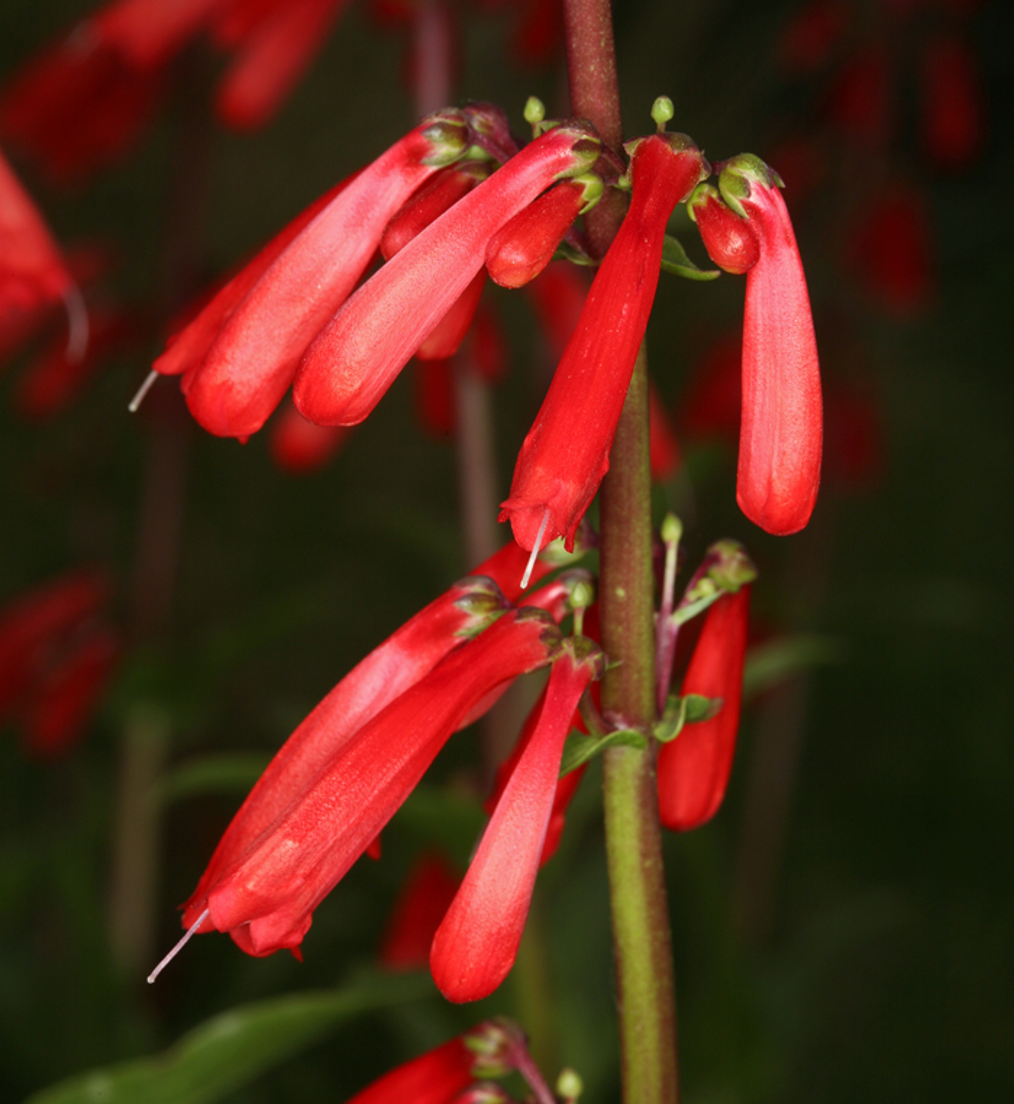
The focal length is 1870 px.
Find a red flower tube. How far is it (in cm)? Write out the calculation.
Pixel: (601, 355)
Opposite edges: (532, 546), (680, 135)
Size in pixels = sqrt((680 - 532)^2 + (546 - 135)^2) = 437 px
Physical size: about 2.7 cm
Distance from the camera = focal length * physical size / size in pixels = 1870 * 2.7 / 437 = 11.6 cm
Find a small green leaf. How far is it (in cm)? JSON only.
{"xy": [596, 746], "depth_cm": 12.4}
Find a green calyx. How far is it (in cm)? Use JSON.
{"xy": [745, 180], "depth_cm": 12.4}
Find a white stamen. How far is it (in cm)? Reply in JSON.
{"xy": [535, 549], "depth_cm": 10.9}
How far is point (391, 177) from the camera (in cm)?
13.2
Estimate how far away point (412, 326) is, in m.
0.120
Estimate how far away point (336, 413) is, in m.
0.119
